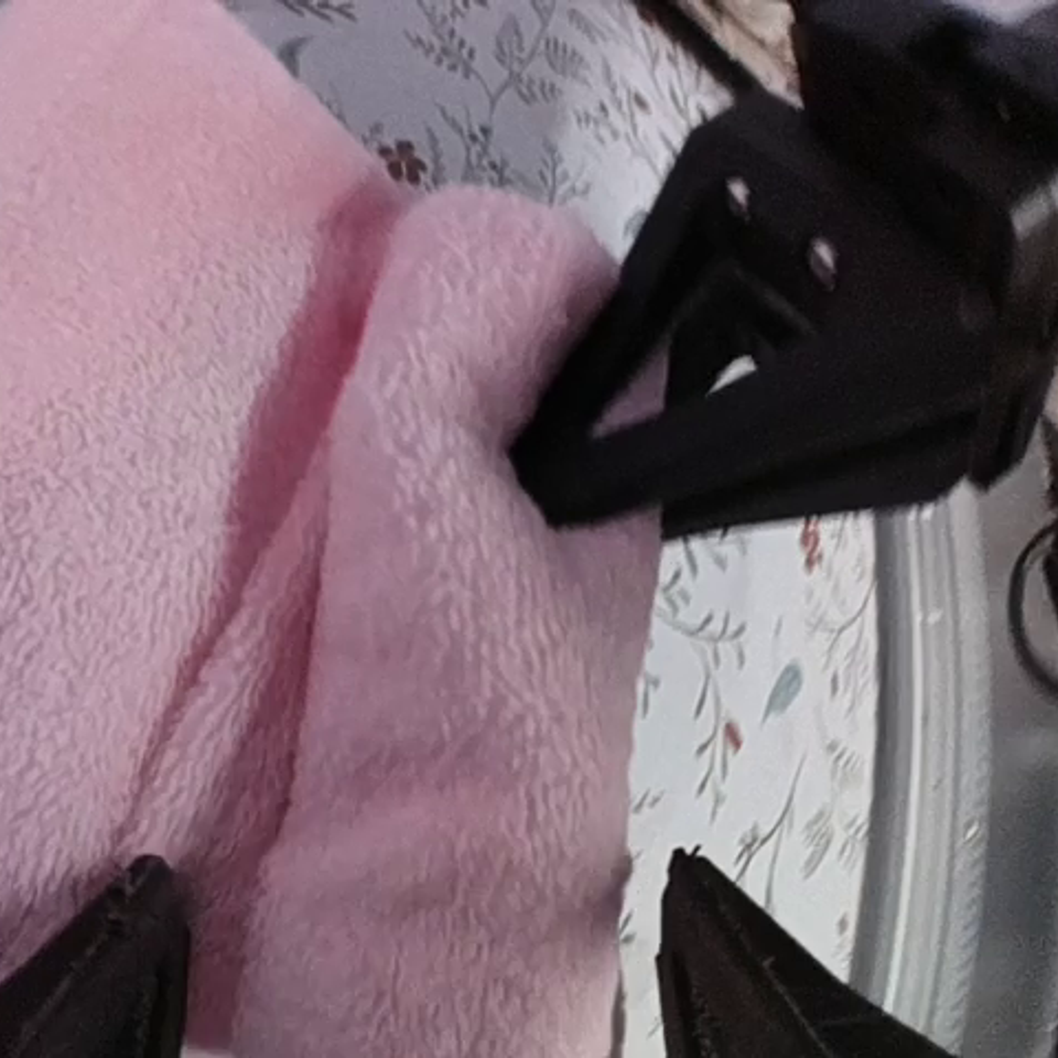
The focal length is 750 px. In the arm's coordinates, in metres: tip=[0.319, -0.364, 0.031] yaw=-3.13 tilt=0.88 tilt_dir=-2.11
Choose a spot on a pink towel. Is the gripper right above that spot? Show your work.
Pink towel: at (133, 541)
Going straight down, the gripper lands at: (421, 898)
Offset right in the picture: about -0.037 m
Offset up in the picture: about 0.048 m
Picture right, in the arm's axes = (cos(yaw), sin(yaw)) = (cos(-3.13), sin(-3.13)) = (-1.000, -0.012)
Picture up, in the arm's axes = (-sin(yaw), cos(yaw)) = (0.012, -1.000)
Move = offset right * picture right + offset up * picture up = -0.037 * (-1.000, -0.012) + 0.048 * (0.012, -1.000) = (0.038, -0.048) m
Goal = tip + move = (0.319, -0.364) + (0.038, -0.048) = (0.357, -0.412) m
Length of the move = sqrt(0.038^2 + (-0.048)^2) = 0.061 m
Lined up (within 0.02 m)? 0.061 >= 0.02, so no
